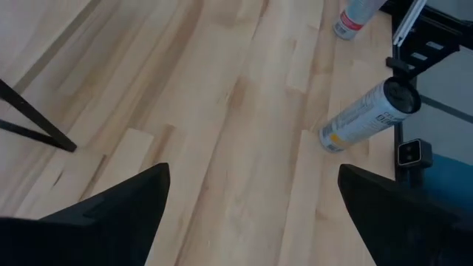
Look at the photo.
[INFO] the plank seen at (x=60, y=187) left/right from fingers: 0.25 m left.
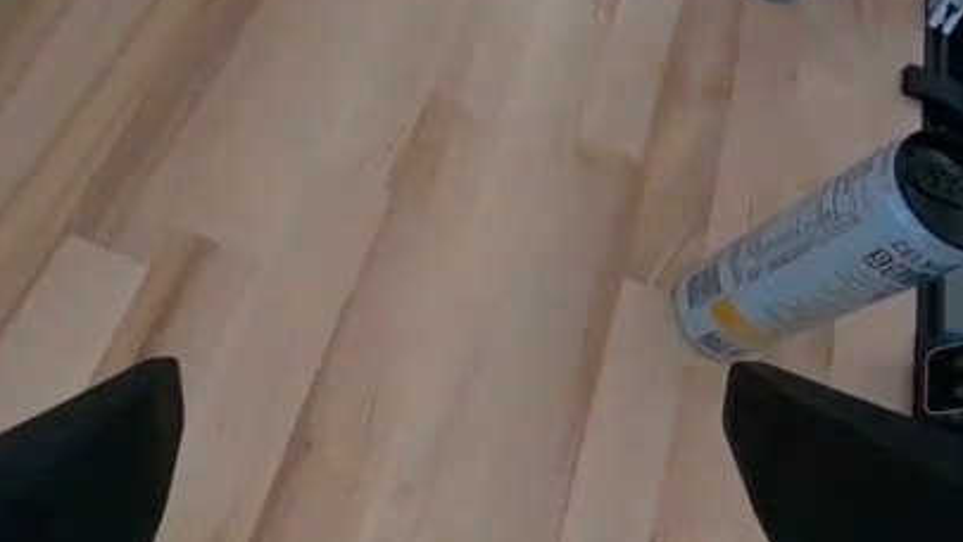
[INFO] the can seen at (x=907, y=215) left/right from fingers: 0.18 m right.
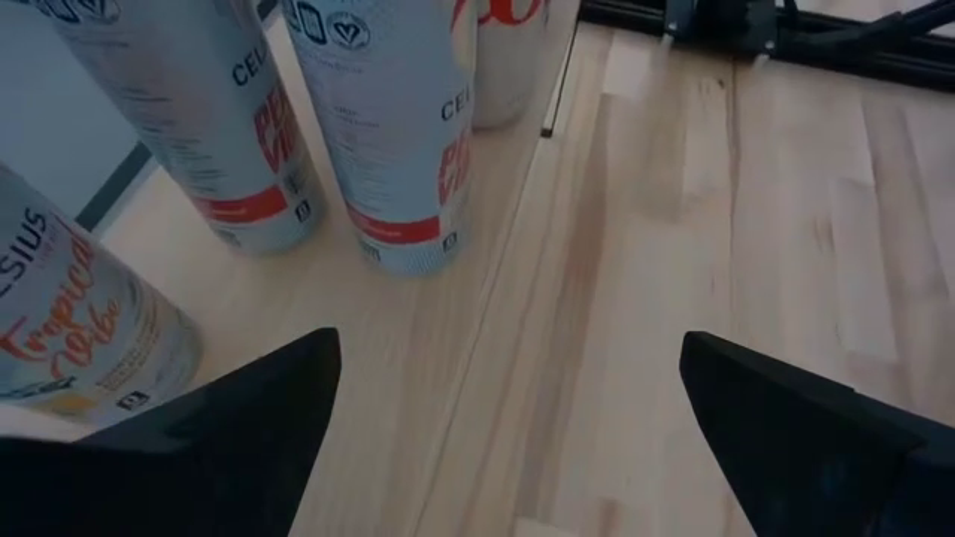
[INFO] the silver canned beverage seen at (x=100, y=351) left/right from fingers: 0.13 m left.
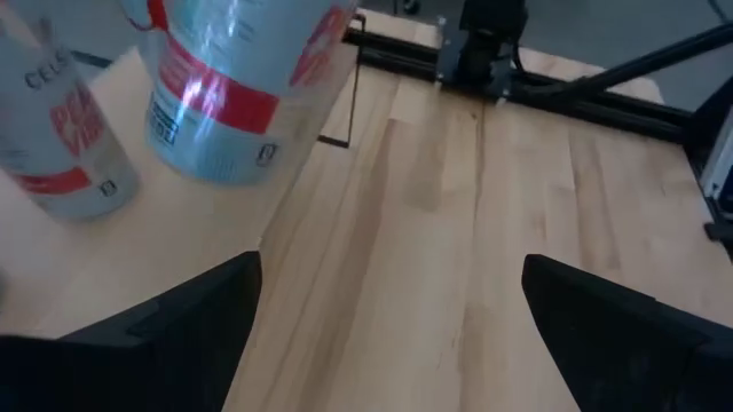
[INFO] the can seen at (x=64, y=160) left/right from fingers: 0.17 m left.
